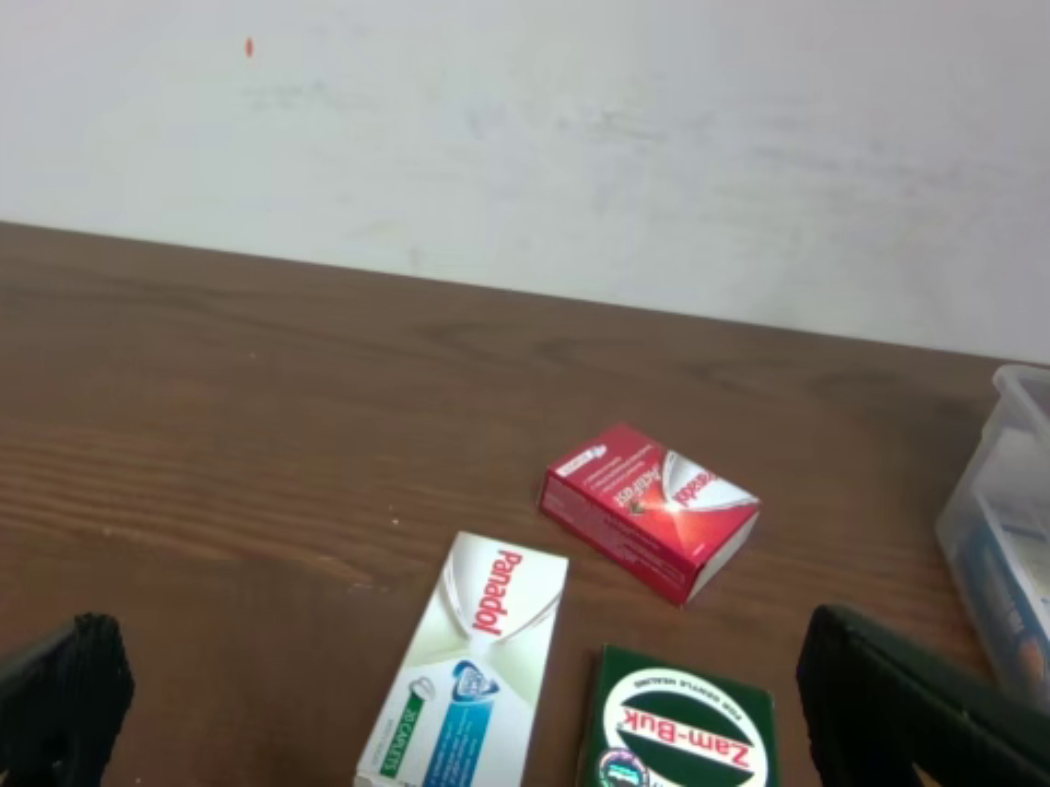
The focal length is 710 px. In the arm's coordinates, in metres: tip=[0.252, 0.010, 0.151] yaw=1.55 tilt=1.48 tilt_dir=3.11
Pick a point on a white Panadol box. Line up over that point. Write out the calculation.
White Panadol box: pixel (449, 742)
Where the gripper would land: below the picture
Offset right in the picture ~ 0.020 m
Offset up in the picture ~ 0.074 m
Picture right, in the arm's axes = (cos(yaw), sin(yaw)) = (cos(1.55), sin(1.55)) = (0.021, 1.000)
Picture up, in the arm's axes = (-sin(yaw), cos(yaw)) = (-1.000, 0.021)
Move = offset right * picture right + offset up * picture up = 0.020 * (0.021, 1.000) + 0.074 * (-1.000, 0.021) = (-0.074, 0.022) m
Goal = tip + move = (0.252, 0.010) + (-0.074, 0.022) = (0.178, 0.032) m
Length of the move = sqrt((-0.074)**2 + 0.022**2) = 0.077 m
Lined up to begin with (within 0.02 m)? 0.077 >= 0.02, so no
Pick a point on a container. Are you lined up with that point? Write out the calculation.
Container: pixel (1042, 514)
Where the gripper would land: below the picture
Offset right in the picture ~ 0.272 m
Offset up in the picture ~ 0.168 m
Picture right, in the arm's axes = (cos(yaw), sin(yaw)) = (cos(1.55), sin(1.55)) = (0.021, 1.000)
Picture up, in the arm's axes = (-sin(yaw), cos(yaw)) = (-1.000, 0.021)
Move = offset right * picture right + offset up * picture up = 0.272 * (0.021, 1.000) + 0.168 * (-1.000, 0.021) = (-0.162, 0.276) m
Goal = tip + move = (0.252, 0.010) + (-0.162, 0.276) = (0.090, 0.286) m
Length of the move = sqrt((-0.162)**2 + 0.276**2) = 0.320 m
Lined up (within 0.02 m)? 0.320 >= 0.02, so no
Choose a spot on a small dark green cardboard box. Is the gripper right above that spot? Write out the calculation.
Small dark green cardboard box: pixel (683, 731)
Where the gripper would land: below the picture
Offset right in the picture ~ 0.103 m
Offset up in the picture ~ 0.085 m
Picture right, in the arm's axes = (cos(yaw), sin(yaw)) = (cos(1.55), sin(1.55)) = (0.021, 1.000)
Picture up, in the arm's axes = (-sin(yaw), cos(yaw)) = (-1.000, 0.021)
Move = offset right * picture right + offset up * picture up = 0.103 * (0.021, 1.000) + 0.085 * (-1.000, 0.021) = (-0.083, 0.105) m
Goal = tip + move = (0.252, 0.010) + (-0.083, 0.105) = (0.169, 0.115) m
Length of the move = sqrt((-0.083)**2 + 0.105**2) = 0.134 m
Lined up (within 0.02 m)? 0.134 >= 0.02, so no
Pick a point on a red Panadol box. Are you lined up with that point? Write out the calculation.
Red Panadol box: pixel (628, 492)
Where the gripper would land: below the picture
Offset right in the picture ~ 0.108 m
Offset up in the picture ~ 0.207 m
Picture right, in the arm's axes = (cos(yaw), sin(yaw)) = (cos(1.55), sin(1.55)) = (0.021, 1.000)
Picture up, in the arm's axes = (-sin(yaw), cos(yaw)) = (-1.000, 0.021)
Move = offset right * picture right + offset up * picture up = 0.108 * (0.021, 1.000) + 0.207 * (-1.000, 0.021) = (-0.205, 0.112) m
Goal = tip + move = (0.252, 0.010) + (-0.205, 0.112) = (0.047, 0.122) m
Length of the move = sqrt((-0.205)**2 + 0.112**2) = 0.234 m
Lined up (within 0.02 m)? 0.234 >= 0.02, so no
